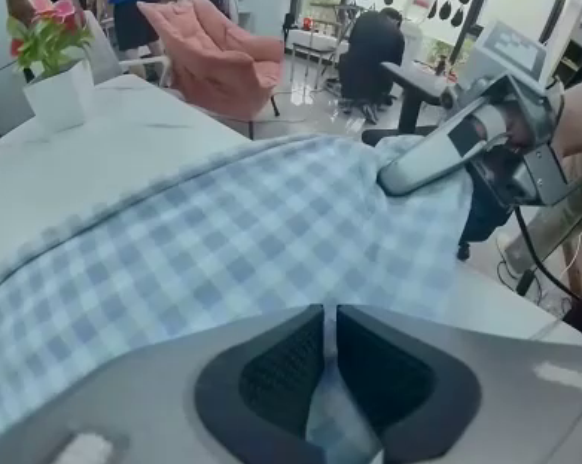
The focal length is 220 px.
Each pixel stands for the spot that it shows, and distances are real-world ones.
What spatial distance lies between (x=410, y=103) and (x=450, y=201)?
52.9 cm

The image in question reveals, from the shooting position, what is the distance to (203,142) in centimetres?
19.2

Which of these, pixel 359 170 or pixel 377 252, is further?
pixel 359 170

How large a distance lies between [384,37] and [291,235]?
187.5 centimetres

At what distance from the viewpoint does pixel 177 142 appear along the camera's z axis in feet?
0.63

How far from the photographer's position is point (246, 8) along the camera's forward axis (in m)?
2.66

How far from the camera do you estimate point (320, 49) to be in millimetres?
1812

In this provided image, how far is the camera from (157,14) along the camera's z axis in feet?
2.37

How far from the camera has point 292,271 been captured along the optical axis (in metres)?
0.12

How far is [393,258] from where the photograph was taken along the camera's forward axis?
0.12m

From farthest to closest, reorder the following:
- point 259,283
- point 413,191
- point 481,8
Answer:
point 481,8, point 413,191, point 259,283

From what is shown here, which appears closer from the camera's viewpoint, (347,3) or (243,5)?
(347,3)

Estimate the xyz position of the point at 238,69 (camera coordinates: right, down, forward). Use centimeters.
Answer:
(-27.5, -76.1, 90.2)

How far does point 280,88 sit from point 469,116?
7.656ft

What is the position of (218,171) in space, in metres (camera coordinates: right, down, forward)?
(-0.053, -0.042, 0.157)

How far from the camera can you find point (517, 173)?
0.369 feet

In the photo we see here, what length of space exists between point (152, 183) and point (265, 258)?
0.320ft

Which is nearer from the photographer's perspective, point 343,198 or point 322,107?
point 343,198

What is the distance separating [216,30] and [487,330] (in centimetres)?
181.2

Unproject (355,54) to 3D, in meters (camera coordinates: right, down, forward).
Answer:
(0.452, -1.346, 1.330)

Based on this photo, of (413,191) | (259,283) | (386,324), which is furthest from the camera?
(413,191)

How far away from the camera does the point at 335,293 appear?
4.52 inches

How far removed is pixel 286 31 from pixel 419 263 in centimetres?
396.5
